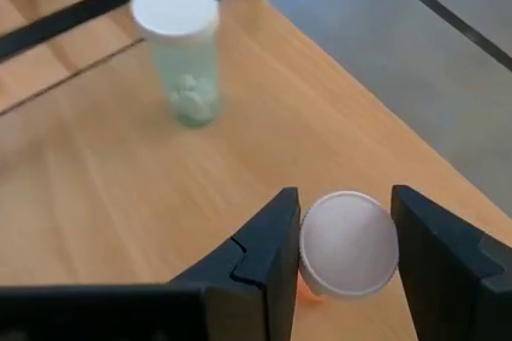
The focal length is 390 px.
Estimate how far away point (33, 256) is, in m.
0.137
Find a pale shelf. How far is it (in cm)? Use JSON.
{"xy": [100, 171], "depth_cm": 15.8}
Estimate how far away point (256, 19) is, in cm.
20.9
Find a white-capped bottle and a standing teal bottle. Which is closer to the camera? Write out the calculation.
White-capped bottle: at (343, 244), depth ≈ 9.0 cm
Standing teal bottle: at (185, 52), depth ≈ 12.9 cm
Compare the depths: 9.0 < 12.9
Answer: white-capped bottle
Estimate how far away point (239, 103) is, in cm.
18.5
